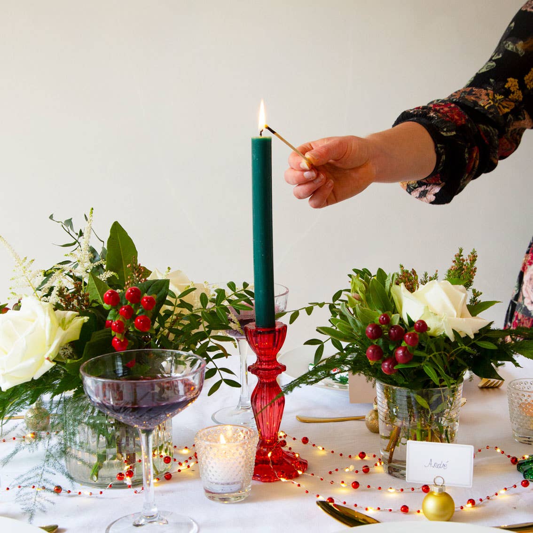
Which of the clear glass vase near 108,446 and the white plate near 302,365 is at the front, depth-wise? Tell me briefly. Answer: Closer: the clear glass vase
Is it the coupe glass near 242,345 or the hobnail glass votive near 226,461 that's closer to the camera? Tell me briefly. Answer: Going with the hobnail glass votive.
how far away is the green taper candle near 262,230 from the camera in this shot
Roughly is fine. Tell me briefly. Answer: Depth: 979 millimeters.
Quick check: how far is the clear glass vase near 108,446 from the white plate near 302,365? Roughly is fine. Tell me briefly. Answer: ~436 millimeters
Work out how far the red glass candlestick holder near 269,408 is from the camera's viewpoint. Roughly is fine. Answer in a sentence. Answer: The depth is 1022 millimeters.
How far does the camera sit from the point at 66,423? Roughly is fine. Tell me briefly. Answer: Somewhere near 1003 millimeters.
